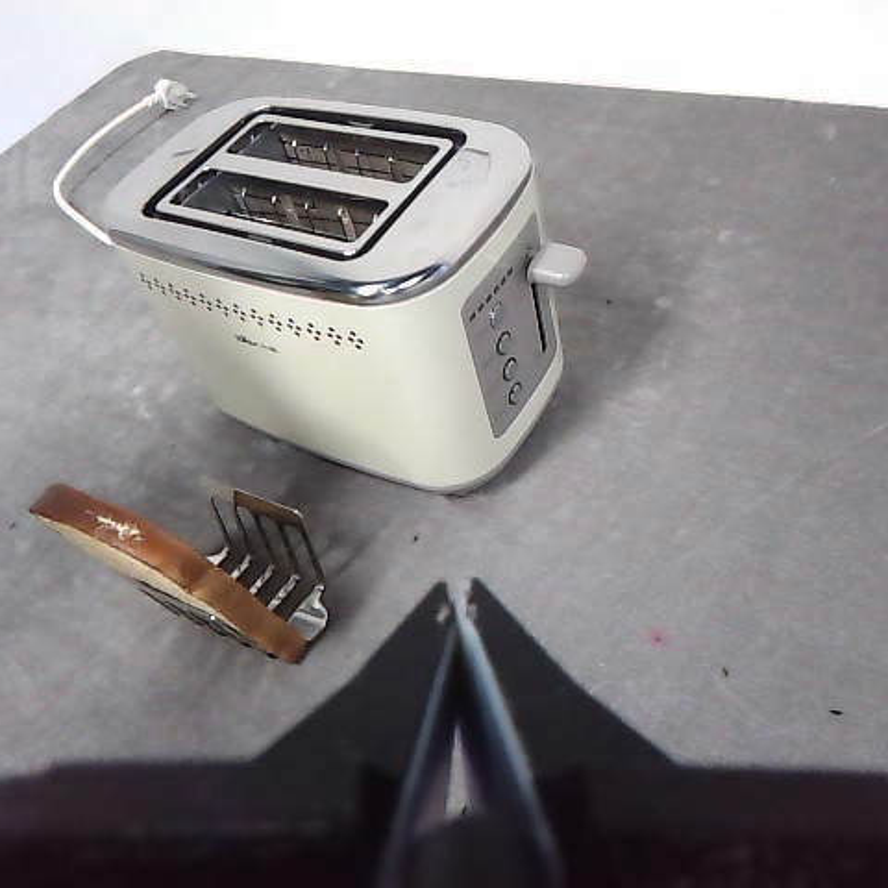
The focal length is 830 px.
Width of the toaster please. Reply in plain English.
The real width of the toaster is roughly 10.6 inches.
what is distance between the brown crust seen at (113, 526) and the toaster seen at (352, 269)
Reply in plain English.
Measured point to point, the brown crust seen at (113, 526) and the toaster seen at (352, 269) are 6.3 inches apart.
